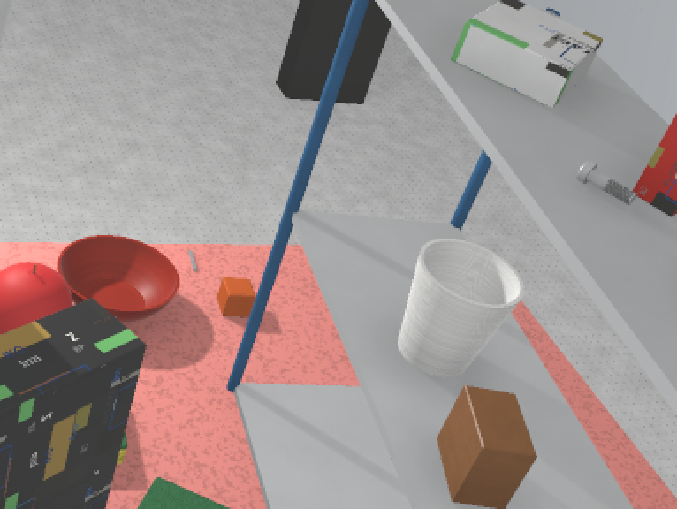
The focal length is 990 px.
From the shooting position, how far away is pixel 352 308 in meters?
0.773

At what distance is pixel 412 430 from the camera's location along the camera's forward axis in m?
0.679

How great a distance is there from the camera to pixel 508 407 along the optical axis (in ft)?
2.118

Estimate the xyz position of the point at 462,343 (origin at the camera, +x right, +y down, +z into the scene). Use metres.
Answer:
(0.088, 0.063, 0.711)

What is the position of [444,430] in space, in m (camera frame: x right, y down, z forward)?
(0.071, 0.118, 0.668)

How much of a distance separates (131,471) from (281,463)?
0.458ft

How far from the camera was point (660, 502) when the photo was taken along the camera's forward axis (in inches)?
40.99

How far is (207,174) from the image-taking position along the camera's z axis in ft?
9.347

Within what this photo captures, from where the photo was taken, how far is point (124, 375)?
69.6 centimetres

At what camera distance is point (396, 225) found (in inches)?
35.32

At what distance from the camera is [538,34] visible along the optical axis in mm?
671

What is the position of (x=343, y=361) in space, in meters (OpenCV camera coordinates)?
(0.006, 0.115, 1.070)

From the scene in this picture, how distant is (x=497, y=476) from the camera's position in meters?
0.623
